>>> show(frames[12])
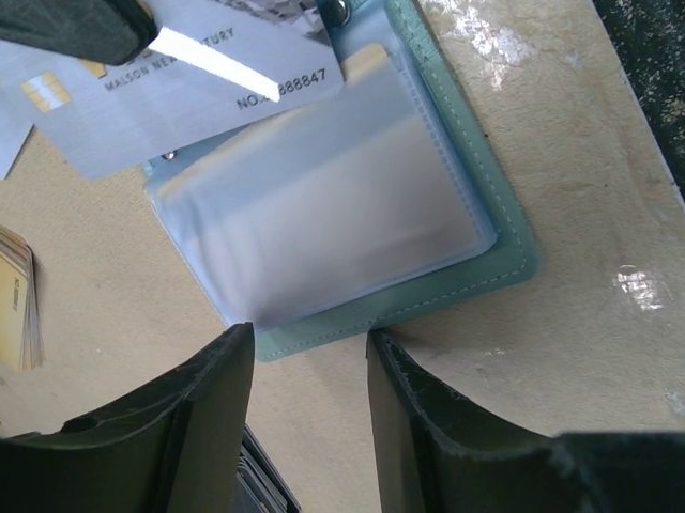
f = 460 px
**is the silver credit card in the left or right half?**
Left.

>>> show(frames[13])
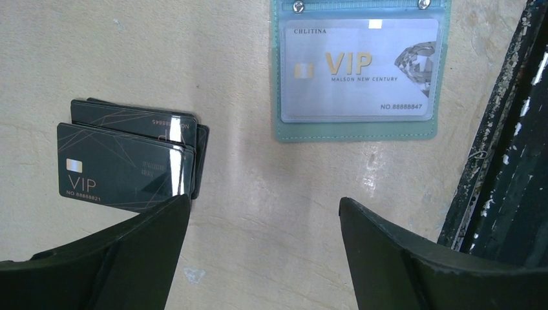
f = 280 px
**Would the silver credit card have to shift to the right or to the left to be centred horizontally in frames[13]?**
Left.

